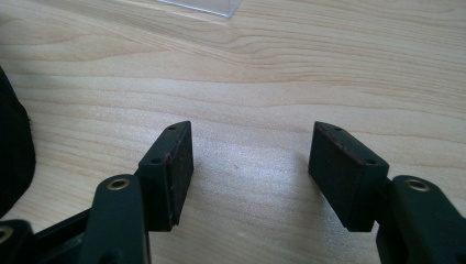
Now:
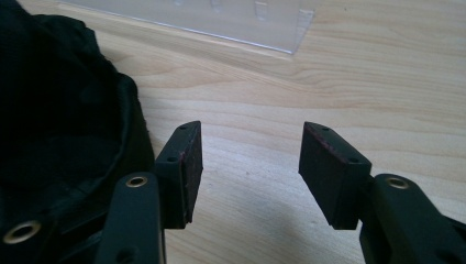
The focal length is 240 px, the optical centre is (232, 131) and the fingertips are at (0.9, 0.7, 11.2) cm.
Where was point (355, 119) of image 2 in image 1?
[299, 95]
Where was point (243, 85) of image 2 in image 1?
[165, 56]
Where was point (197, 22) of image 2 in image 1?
out of view
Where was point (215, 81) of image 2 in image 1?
[130, 52]
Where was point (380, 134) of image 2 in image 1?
[328, 112]
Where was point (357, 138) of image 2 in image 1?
[301, 117]
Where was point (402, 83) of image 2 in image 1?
[353, 51]
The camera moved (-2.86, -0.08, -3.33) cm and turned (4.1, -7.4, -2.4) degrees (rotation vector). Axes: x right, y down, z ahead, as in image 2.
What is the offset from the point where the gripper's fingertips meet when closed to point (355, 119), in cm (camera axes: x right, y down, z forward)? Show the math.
In image 1: (299, 95)
Lens distortion: small
Corrected for the turn = (299, 95) rotated by (-4.1, 7.4, 2.4) degrees = (334, 115)
Shift in x = 334 - 355 = -21 px
Pixels from centre = 334 - 232 = 102 px
Depth = (focal length * move right - pixels from centre * move ahead) / shift = (240 * (-2.86) - 102 * (-3.33)) / (-21) = (-686.4 - (-339.66)) / (-21) = -346.74 / (-21) = 16.5 cm
Right of the camera = (x - centre x) * depth / focal length = (355 - 232) * 16.5 / 240 = 8.5 cm
Down from the camera = (y - centre y) * depth / focal length = (119 - 131) * 16.5 / 240 = -0.8 cm
Offset = (right, down, depth) - fingertips = (8.5, -0.8, 16.5) - (0.9, 0.7, 11.2) = (7.6, -1.5, 5.3) cm
Would the fingertips close on that exact spot? no
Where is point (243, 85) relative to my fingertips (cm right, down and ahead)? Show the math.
In image 1: (165, 56)
Lens distortion: small
Corrected for the turn = (165, 56) rotated by (-4.1, 7.4, 2.4) degrees = (201, 74)
Shift in x = 201 - 243 = -42 px
Pixels from centre = 201 - 232 = -31 px
Depth = (focal length * move right - pixels from centre * move ahead) / shift = (240 * (-2.86) - (-31) * (-3.33)) / (-42) = (-686.4 - 103.23) / (-42) = -789.63 / (-42) = 18.8 cm
Right of the camera = (x - centre x) * depth / focal length = (243 - 232) * 18.8 / 240 = 0.9 cm
Down from the camera = (y - centre y) * depth / focal length = (85 - 131) * 18.8 / 240 = -3.6 cm
Offset = (right, down, depth) - fingertips = (0.9, -3.6, 18.8) - (0.9, 0.7, 11.2) = (0.0, -4.3, 7.6) cm
Would the fingertips close on that exact spot? no
